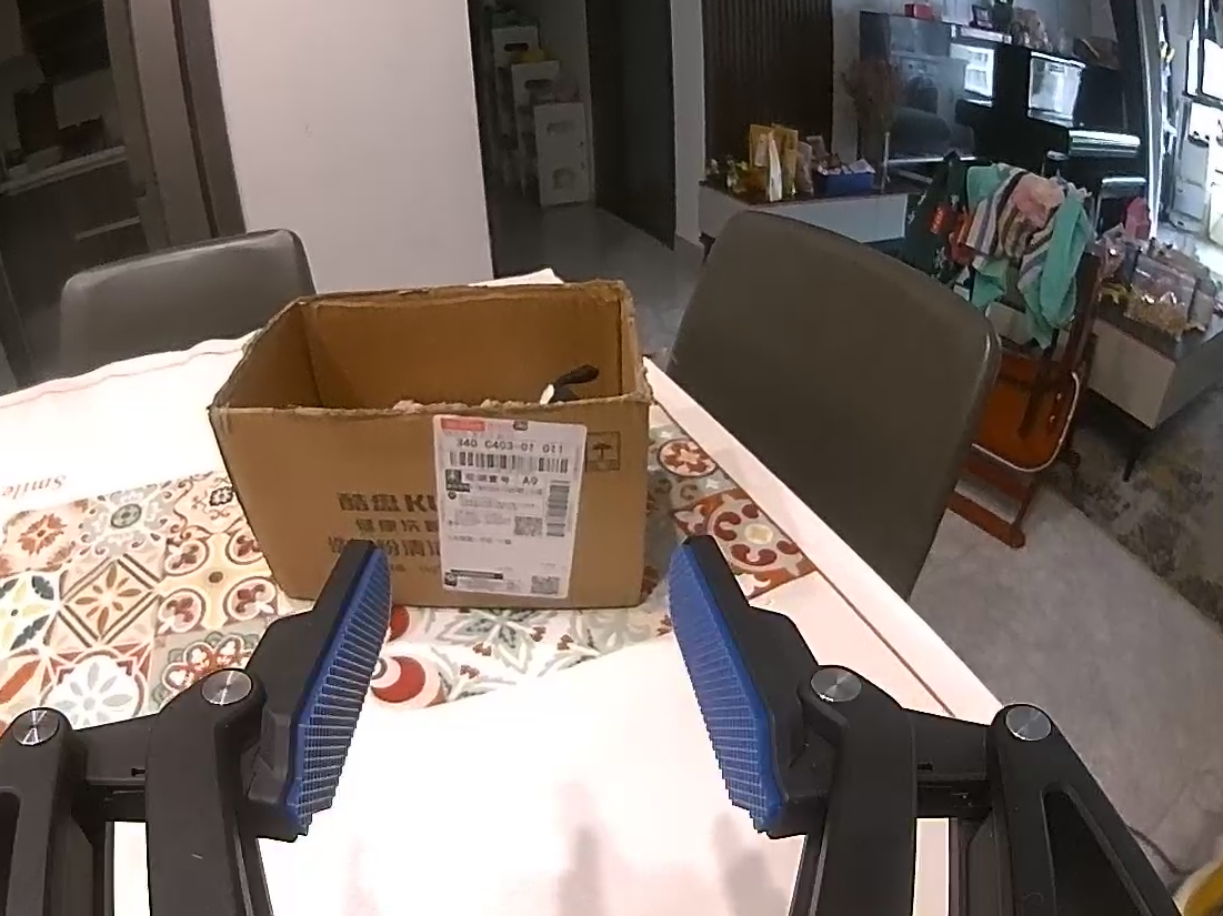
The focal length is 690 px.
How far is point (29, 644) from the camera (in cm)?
36.2
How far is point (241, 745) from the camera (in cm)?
7.2
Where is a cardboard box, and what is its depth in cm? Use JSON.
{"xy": [391, 418], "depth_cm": 32.7}
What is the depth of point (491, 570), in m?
0.38
